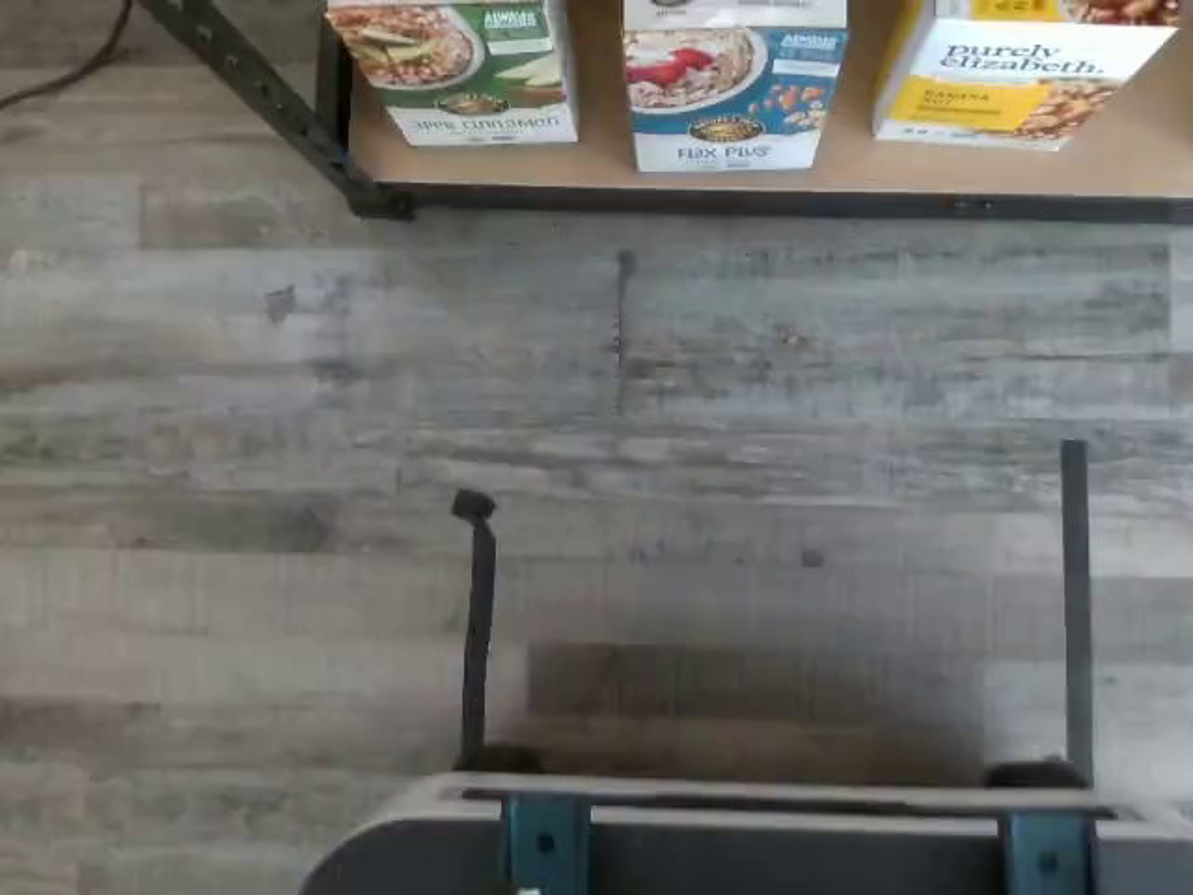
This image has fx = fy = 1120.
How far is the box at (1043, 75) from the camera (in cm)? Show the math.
Actual size ~ 15.2 cm
Opposite edges: (882, 75), (1132, 75)
Size in the image = 1132 - 882 = 250 px
Depth = focal length * actual size / size in the image = 1120 * 15.2 / 250 = 68.1 cm
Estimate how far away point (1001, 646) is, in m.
0.865
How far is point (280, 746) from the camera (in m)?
0.910
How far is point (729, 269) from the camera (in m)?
0.898
